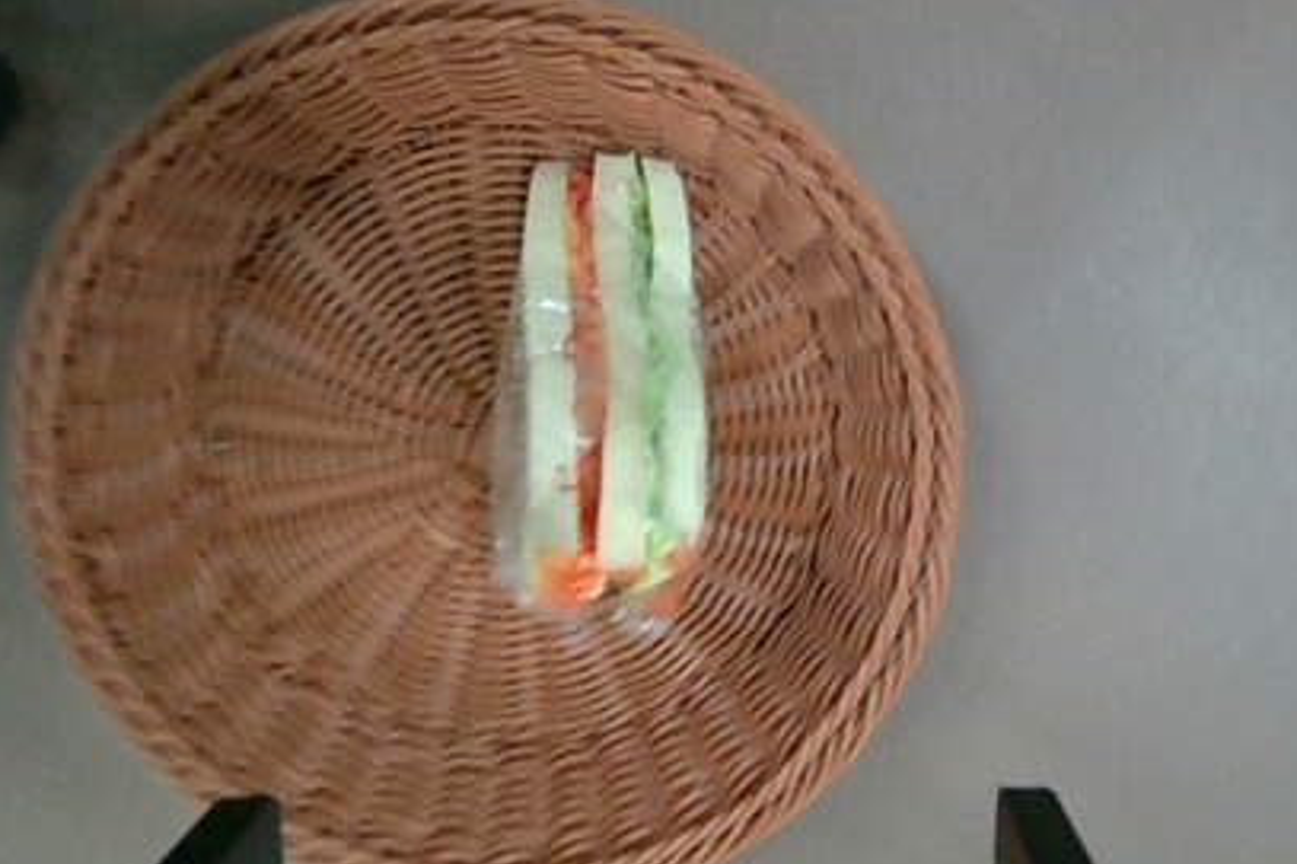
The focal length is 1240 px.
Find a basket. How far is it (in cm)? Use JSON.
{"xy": [202, 498], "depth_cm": 40.7}
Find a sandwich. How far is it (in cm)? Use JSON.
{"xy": [603, 380], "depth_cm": 32.6}
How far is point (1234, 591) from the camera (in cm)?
44.0
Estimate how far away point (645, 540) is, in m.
0.312
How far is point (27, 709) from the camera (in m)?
0.437
